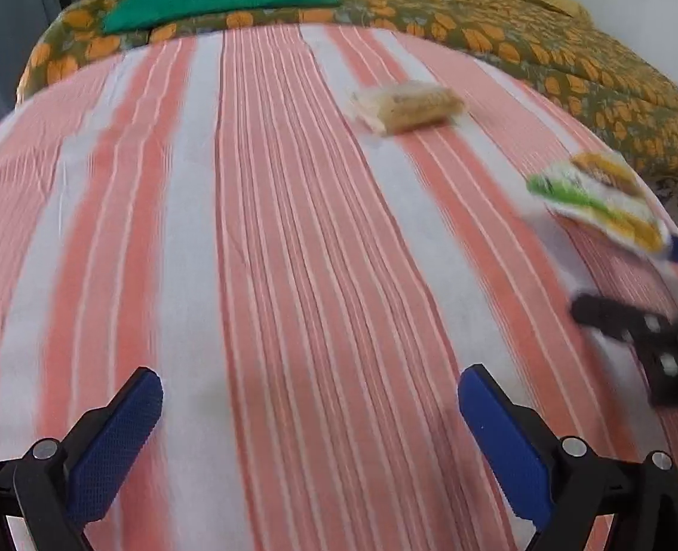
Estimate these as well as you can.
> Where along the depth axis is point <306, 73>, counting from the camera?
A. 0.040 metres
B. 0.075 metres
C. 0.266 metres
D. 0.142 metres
C
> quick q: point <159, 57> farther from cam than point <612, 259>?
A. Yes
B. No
A
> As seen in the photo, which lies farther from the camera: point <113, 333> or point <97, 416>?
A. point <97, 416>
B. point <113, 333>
B
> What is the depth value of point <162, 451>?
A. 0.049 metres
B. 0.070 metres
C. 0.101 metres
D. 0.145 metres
C
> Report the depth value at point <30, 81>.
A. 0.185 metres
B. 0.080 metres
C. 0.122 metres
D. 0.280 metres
D
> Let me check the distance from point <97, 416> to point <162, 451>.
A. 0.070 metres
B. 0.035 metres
B
